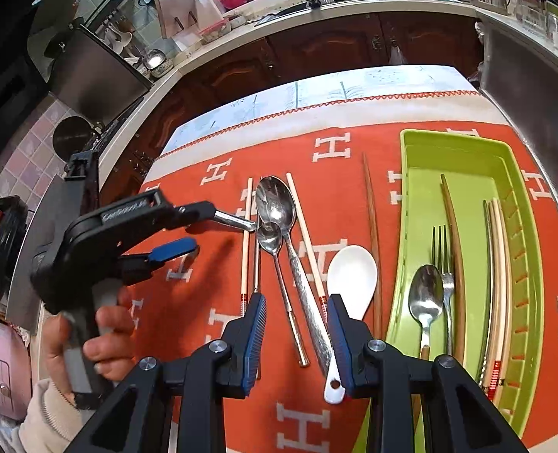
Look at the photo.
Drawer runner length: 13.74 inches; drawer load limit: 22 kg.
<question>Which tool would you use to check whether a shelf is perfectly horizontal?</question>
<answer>A spirit level</answer>
<question>What's the depth to the white ceramic spoon at (x=351, y=276) in centimeters? No need to be exact. Number only.</question>
<answer>18</answer>
<question>Tell me how far into the scene point (x=335, y=148) sits, measured from the camera. Answer in centimeters. No need to be exact. Number only.</question>
<answer>27</answer>
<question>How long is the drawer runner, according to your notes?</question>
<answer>13.74 inches</answer>
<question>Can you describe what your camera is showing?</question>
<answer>A black gripper is over a kitchen table with a red-orange patterned cloth, where spoons and chopsticks lie next to a green tray, and a hand holds a black device on the left.</answer>
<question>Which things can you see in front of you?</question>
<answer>I see spoons, chopsticks, a fork, a green tray, a patterned tablecloth, a hand and a black hand-held device.</answer>
<question>Check whether the point at (x=280, y=207) lies at a greater depth than point (x=303, y=356). True or false?</question>
<answer>true</answer>
<question>How far is the small spoon at (x=270, y=238) from where the picture was taken in centimeters? No need to be exact. Number only.</question>
<answer>23</answer>
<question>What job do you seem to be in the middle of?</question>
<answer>It looks like utensils on the table are being sorted or moved, perhaps into the green tray.</answer>
